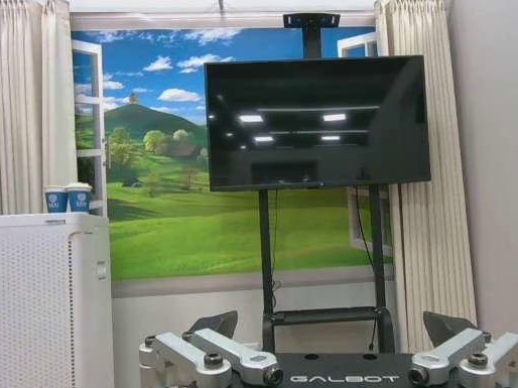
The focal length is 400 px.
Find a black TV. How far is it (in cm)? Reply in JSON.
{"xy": [316, 121], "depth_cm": 170.8}
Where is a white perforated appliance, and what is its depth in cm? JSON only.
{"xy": [49, 337], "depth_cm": 138.0}
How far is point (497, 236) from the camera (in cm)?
168.2
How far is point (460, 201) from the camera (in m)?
1.853
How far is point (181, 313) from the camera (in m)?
1.894
